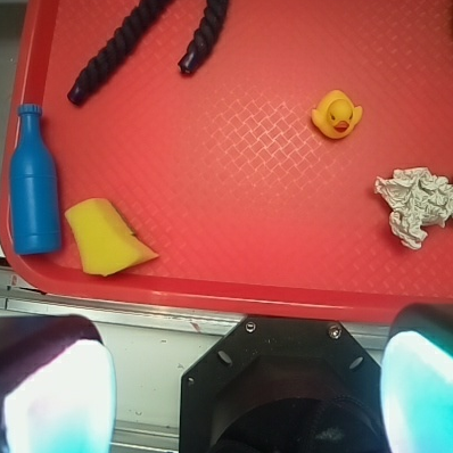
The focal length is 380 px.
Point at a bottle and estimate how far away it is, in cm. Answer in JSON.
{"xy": [32, 187], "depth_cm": 26.6}
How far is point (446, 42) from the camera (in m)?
0.291
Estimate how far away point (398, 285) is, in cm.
27.4
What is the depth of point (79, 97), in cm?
28.7
